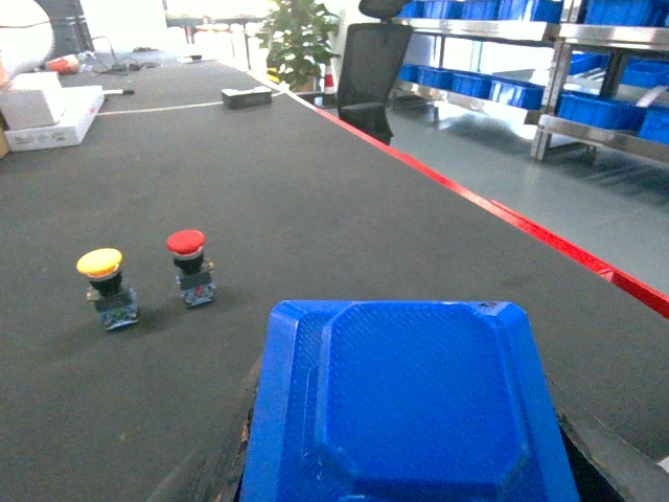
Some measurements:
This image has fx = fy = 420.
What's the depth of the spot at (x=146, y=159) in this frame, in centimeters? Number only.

90.7

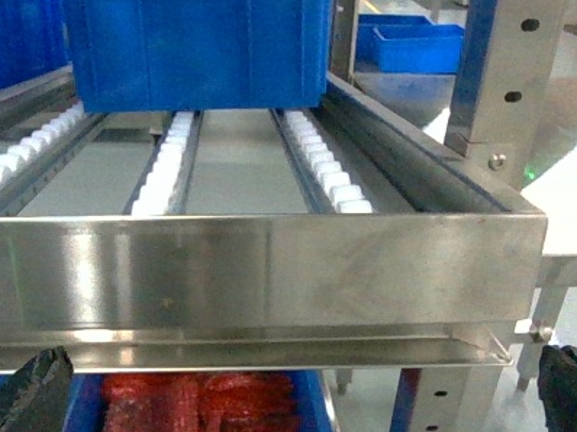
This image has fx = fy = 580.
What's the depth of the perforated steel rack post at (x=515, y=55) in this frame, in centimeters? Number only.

40.9

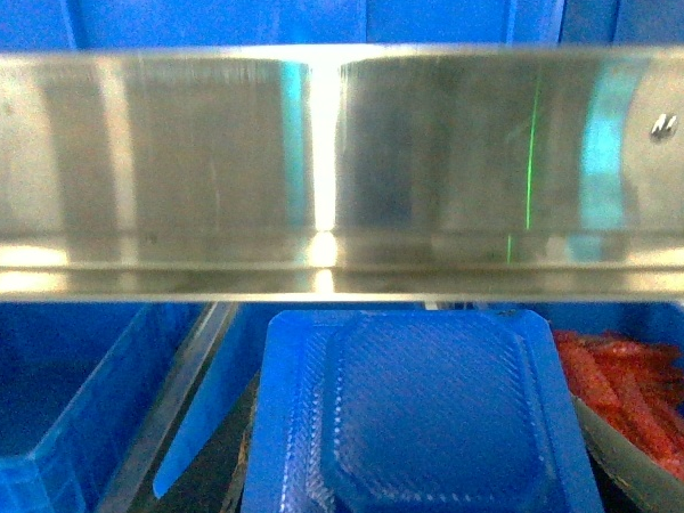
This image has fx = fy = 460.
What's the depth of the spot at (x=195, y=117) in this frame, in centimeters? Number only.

18.8

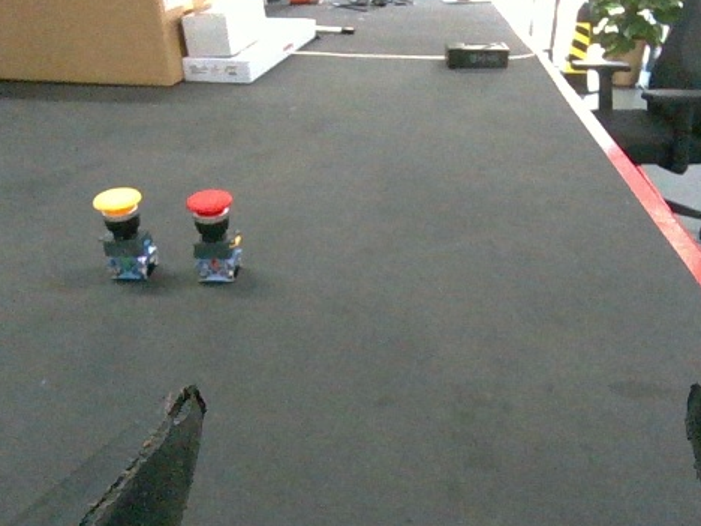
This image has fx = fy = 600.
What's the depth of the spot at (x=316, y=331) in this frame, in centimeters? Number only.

48.9

